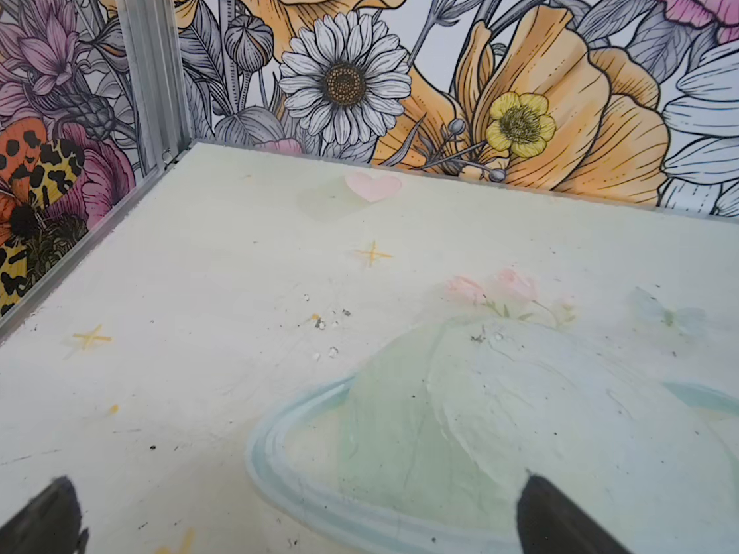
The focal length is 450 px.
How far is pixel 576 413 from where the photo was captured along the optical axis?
26.0cm

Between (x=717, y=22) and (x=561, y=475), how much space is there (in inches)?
13.55

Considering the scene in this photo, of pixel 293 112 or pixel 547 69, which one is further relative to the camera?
pixel 293 112

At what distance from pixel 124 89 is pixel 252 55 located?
0.430ft

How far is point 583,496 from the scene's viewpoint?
0.744ft

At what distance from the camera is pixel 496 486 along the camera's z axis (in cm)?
22.3

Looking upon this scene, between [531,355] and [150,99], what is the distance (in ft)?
1.365

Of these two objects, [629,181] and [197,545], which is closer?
[197,545]

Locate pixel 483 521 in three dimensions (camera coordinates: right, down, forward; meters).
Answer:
(0.048, 0.100, 0.211)

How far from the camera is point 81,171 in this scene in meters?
0.367

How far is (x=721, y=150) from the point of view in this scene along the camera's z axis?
1.401 ft

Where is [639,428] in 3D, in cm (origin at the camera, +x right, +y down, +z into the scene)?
(13.7, 7.2, 25.9)

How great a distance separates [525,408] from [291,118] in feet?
1.140

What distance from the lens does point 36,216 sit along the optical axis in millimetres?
323

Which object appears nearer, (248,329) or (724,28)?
(248,329)

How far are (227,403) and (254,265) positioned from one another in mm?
109

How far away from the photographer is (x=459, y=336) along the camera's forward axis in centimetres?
28.9

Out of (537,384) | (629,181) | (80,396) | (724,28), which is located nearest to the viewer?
(80,396)

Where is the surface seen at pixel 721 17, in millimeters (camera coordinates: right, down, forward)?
(259, -182, 368)

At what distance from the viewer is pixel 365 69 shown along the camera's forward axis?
42.4 centimetres

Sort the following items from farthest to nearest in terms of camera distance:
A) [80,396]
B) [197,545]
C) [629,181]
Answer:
1. [629,181]
2. [80,396]
3. [197,545]

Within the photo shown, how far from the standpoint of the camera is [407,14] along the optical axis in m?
0.391

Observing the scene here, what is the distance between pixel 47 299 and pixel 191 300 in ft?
0.310
